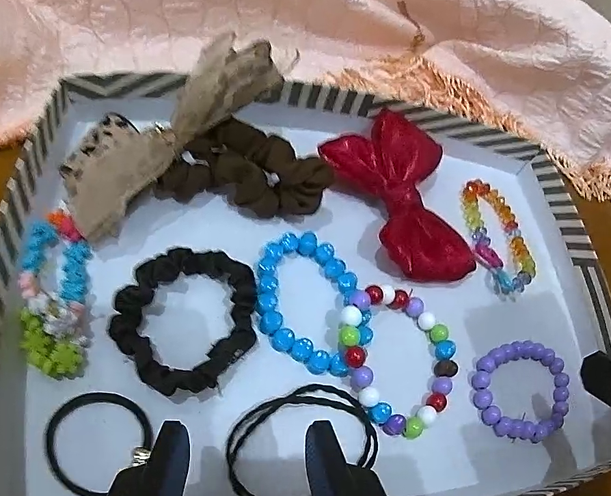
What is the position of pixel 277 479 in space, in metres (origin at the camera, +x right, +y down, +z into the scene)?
(-0.010, 0.091, 0.148)

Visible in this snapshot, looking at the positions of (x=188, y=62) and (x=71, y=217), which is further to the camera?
(x=188, y=62)

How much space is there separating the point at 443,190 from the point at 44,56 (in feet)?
0.922

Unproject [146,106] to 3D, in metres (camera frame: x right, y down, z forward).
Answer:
(-0.088, -0.085, 0.221)

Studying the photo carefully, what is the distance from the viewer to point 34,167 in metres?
0.167

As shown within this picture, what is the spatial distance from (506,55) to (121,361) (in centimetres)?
37.1

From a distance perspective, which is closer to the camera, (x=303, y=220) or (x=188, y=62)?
(x=303, y=220)

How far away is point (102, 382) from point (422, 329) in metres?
0.152

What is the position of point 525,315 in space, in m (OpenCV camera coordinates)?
(0.137, 0.035, 0.231)

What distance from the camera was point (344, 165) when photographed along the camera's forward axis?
0.222 metres

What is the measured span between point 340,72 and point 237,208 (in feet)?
0.555

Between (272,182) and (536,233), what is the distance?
0.653ft

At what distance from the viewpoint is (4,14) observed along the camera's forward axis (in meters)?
0.192

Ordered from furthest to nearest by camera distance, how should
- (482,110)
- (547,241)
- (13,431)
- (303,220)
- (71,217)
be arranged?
(482,110)
(547,241)
(303,220)
(71,217)
(13,431)

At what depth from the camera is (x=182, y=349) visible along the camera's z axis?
0.546 feet

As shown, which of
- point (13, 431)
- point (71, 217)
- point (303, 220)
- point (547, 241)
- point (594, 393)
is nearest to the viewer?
point (13, 431)

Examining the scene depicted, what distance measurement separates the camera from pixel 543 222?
10.92 inches

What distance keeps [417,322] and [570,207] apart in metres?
0.156

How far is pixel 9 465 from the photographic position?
0.113 m

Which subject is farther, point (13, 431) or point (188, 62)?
point (188, 62)

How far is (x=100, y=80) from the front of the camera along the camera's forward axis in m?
0.201

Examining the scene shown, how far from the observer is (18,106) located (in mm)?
215

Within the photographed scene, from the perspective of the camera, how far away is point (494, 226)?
0.264 m
